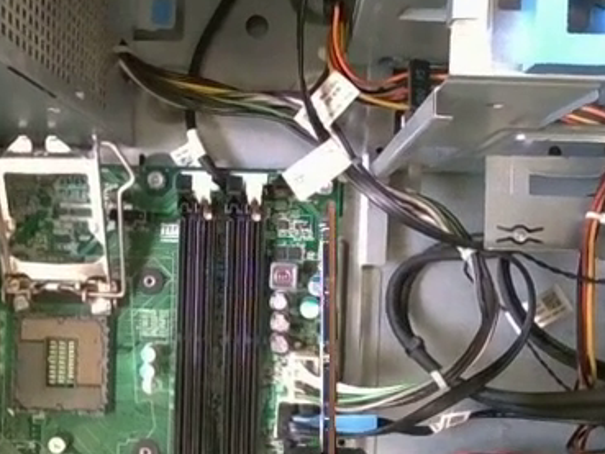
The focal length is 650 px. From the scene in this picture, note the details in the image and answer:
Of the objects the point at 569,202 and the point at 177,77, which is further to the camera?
the point at 177,77

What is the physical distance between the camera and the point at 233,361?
0.273 meters

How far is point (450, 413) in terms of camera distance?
0.878 feet

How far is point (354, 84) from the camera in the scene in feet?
0.836

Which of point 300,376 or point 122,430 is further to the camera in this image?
point 122,430

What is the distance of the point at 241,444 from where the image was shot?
271mm

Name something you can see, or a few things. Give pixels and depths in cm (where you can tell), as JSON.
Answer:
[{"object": "ram", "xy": [330, 343]}, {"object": "CPU socket", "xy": [58, 263], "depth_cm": 27.9}]

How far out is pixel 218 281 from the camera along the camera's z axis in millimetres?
275

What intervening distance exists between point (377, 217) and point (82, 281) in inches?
5.13

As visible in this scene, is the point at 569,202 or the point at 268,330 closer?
the point at 569,202

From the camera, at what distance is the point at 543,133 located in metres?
0.195

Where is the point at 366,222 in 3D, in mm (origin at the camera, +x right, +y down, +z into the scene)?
(28, -2, 285)

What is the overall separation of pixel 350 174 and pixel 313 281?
4.9cm

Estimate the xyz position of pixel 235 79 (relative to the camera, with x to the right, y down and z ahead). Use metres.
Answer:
(-0.030, -0.066, 0.294)

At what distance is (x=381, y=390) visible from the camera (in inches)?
8.99

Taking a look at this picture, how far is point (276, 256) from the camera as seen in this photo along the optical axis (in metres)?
0.279

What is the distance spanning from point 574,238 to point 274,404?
13.6cm

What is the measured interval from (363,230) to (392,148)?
3.07 inches
